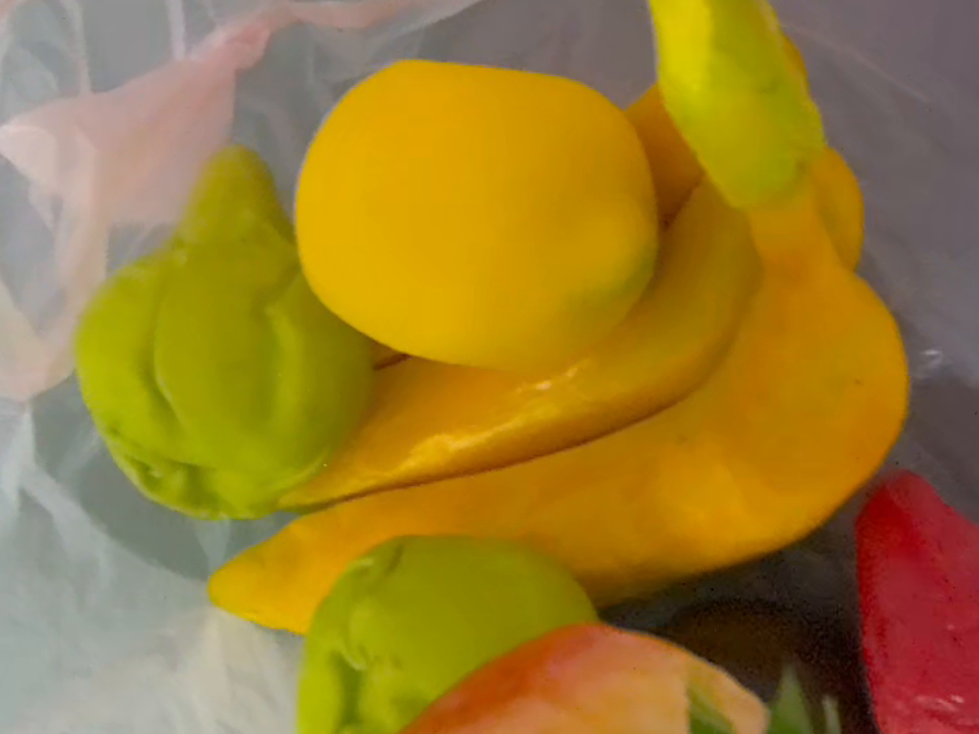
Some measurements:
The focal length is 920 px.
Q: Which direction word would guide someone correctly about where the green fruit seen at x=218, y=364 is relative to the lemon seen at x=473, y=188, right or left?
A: left
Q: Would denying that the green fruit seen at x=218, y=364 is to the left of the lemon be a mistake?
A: yes
